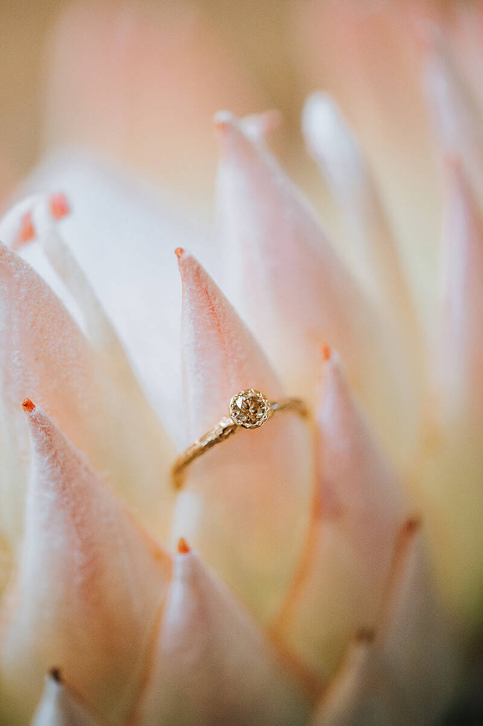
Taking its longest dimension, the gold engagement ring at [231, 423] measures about 1.9 centimetres.
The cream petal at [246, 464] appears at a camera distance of 13.9 centimetres.
